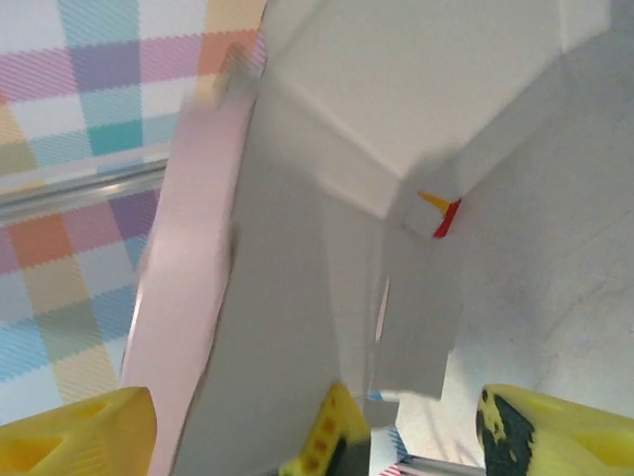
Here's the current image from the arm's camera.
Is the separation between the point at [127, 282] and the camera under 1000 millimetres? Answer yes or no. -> yes
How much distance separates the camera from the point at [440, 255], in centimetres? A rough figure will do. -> 56 centimetres
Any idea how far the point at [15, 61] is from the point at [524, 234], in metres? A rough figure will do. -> 0.62 metres
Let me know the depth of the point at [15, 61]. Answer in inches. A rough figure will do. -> 20 inches
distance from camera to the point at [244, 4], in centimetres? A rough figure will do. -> 58 centimetres
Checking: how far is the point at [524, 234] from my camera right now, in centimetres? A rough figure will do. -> 45 centimetres
